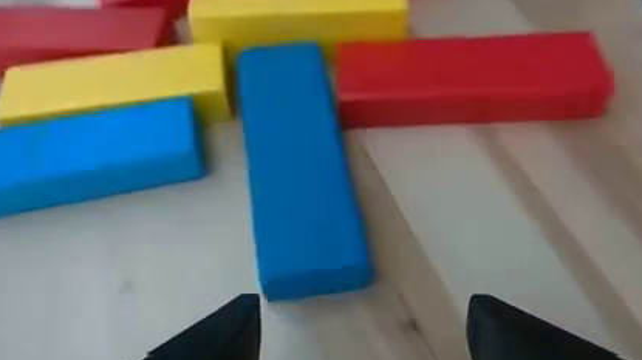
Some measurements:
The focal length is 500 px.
Answer with one object name: which is farther from the gripper's fingertips, the red block @ <528, 78> or the blue block @ <311, 246>?
The red block.
Would moving the gripper ahead by 5 in carry its fingertips past the yellow block @ <50, 88>?
Yes.
If only the gripper can move, must it move right to line up with the yellow block @ <50, 88>?
No.
